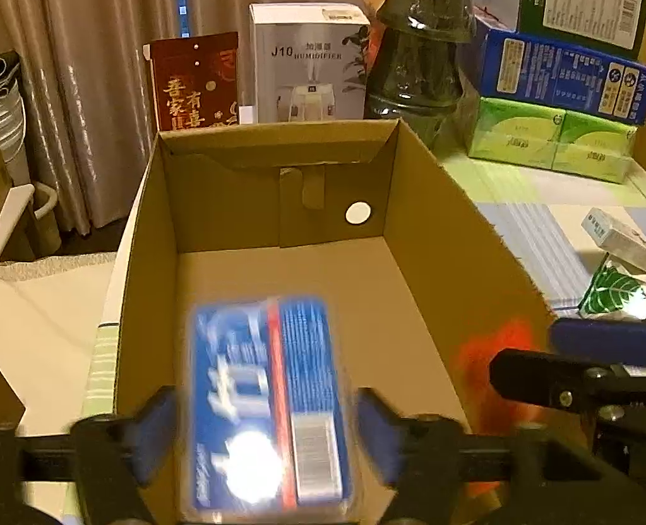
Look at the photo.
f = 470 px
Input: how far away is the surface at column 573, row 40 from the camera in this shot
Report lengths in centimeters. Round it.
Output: Roughly 51 cm
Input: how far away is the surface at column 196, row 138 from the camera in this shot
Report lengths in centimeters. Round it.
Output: Roughly 37 cm
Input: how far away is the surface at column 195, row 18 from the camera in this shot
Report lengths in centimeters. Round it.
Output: Roughly 130 cm
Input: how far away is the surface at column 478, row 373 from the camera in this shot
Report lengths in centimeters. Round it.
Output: Roughly 30 cm
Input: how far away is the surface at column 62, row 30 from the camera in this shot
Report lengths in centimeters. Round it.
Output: Roughly 119 cm
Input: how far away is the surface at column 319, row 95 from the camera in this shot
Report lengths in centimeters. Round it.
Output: Roughly 54 cm
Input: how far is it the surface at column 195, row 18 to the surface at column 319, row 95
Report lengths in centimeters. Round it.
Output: Roughly 102 cm
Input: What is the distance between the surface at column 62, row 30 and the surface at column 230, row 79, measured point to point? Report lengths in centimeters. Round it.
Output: Roughly 110 cm
